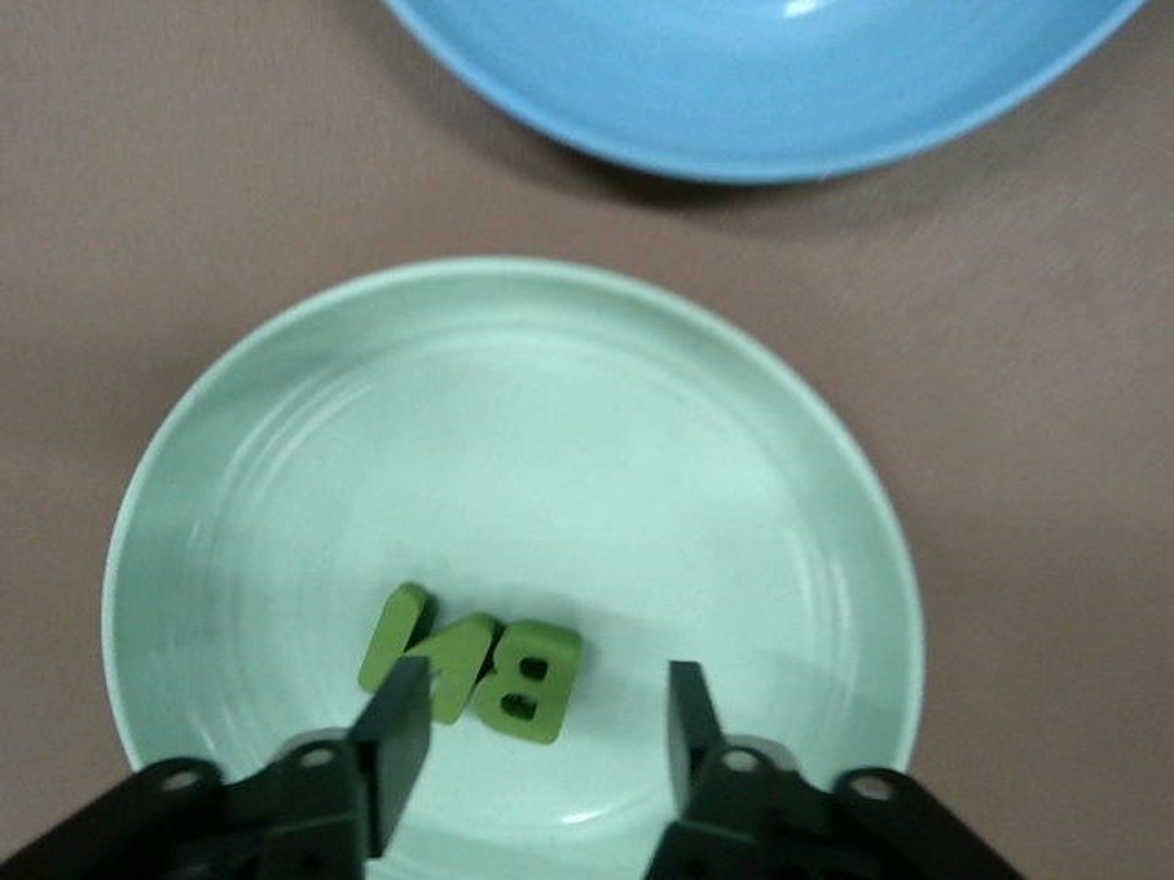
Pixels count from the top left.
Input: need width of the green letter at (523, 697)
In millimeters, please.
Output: Something like 20 mm.
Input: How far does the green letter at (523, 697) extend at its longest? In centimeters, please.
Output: Approximately 3.0 cm.
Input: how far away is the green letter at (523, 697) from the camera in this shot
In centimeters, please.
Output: It's about 18.3 cm away.
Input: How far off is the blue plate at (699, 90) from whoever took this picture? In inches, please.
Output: It's 6.2 in away.
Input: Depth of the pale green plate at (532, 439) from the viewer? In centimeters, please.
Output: 17.7 cm.
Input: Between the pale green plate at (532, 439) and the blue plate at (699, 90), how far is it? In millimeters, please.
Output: It's about 89 mm.
